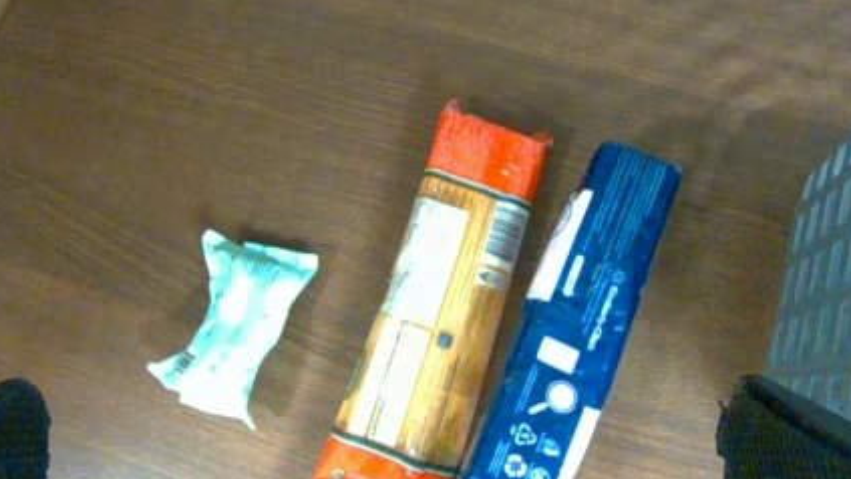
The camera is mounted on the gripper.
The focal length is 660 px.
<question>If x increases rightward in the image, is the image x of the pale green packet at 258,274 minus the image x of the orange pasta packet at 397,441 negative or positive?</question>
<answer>negative</answer>
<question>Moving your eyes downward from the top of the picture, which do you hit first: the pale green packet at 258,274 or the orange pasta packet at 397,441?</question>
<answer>the pale green packet</answer>
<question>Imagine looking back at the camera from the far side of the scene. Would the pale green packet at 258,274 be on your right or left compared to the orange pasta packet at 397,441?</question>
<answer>right</answer>
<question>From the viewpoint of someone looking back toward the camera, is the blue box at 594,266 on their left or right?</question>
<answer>left</answer>
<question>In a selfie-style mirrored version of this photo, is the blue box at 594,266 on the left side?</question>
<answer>yes</answer>
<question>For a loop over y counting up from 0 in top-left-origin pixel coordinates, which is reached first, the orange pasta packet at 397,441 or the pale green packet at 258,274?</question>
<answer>the pale green packet</answer>
